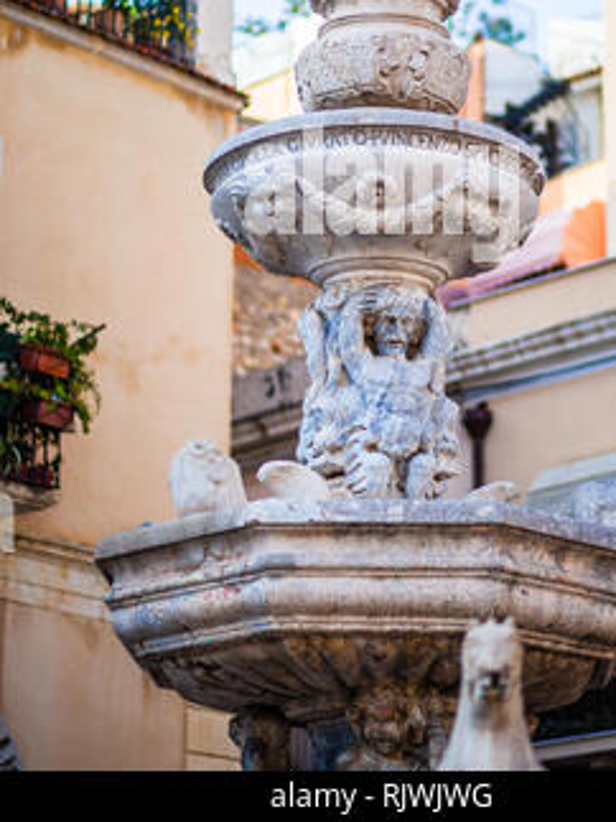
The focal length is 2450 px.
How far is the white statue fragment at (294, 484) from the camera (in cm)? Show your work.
Opposite edges: (257, 479), (328, 483)
Actual size: about 26.2 cm
Apparent size = sqrt((328 - 257)^2 + (483 - 479)^2) = 71 px
Depth = focal length * actual size / apparent size = 2450 * 26.2 / 71 = 904.1 cm
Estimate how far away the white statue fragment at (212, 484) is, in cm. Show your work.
Opposite edges: (169, 479), (242, 480)
Actual size: about 26.8 cm
Apparent size = sqrt((242 - 169)^2 + (480 - 479)^2) = 73 px
Depth = focal length * actual size / apparent size = 2450 * 26.8 / 73 = 899.5 cm
